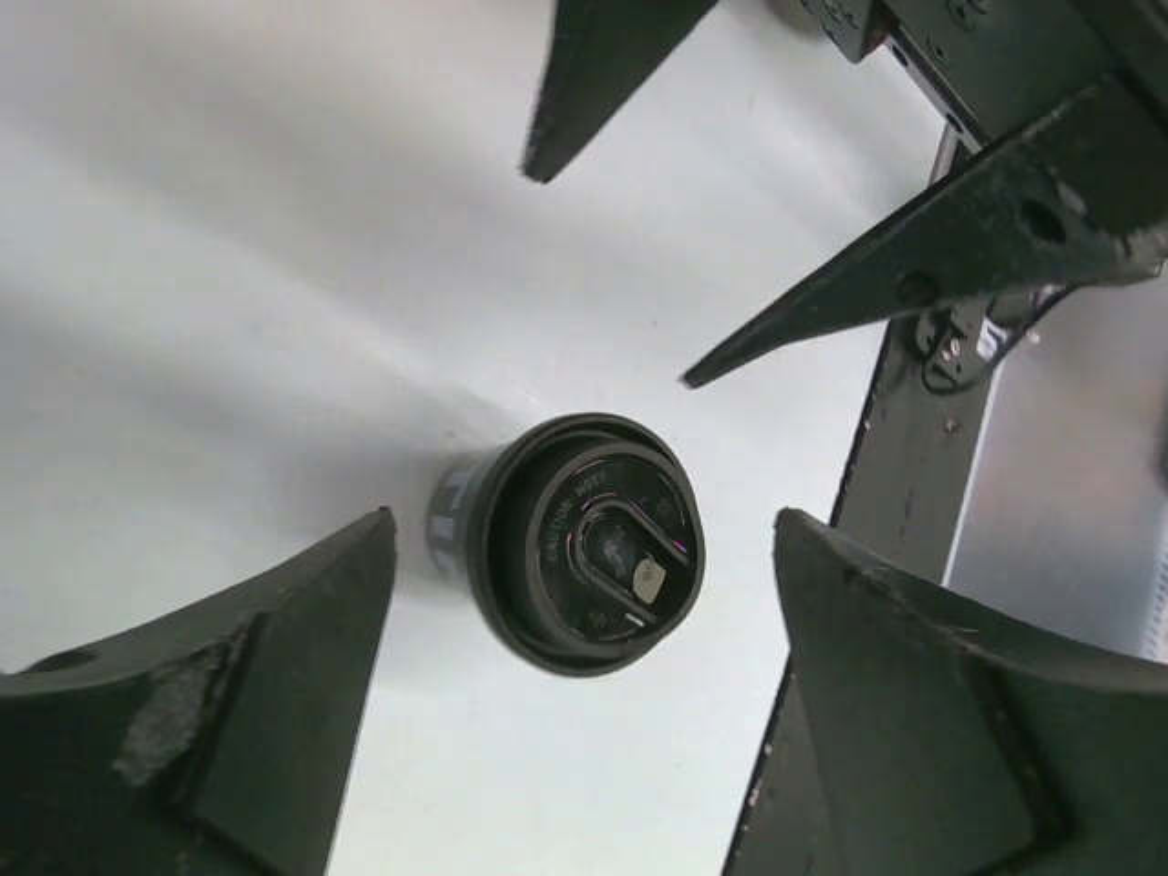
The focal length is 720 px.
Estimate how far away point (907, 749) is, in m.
0.089
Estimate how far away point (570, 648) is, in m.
0.227
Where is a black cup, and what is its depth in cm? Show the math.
Location: (570, 528)
Edge pixels: (500, 448), (664, 634)
Size in pixels = √((664 - 500)² + (634 - 448)²) = 248 px
Real size ≈ 8.4 cm
Depth = focal length · real size / size in pixels = 720 · 8.4 / 248 = 24.4 cm
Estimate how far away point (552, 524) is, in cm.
22.2
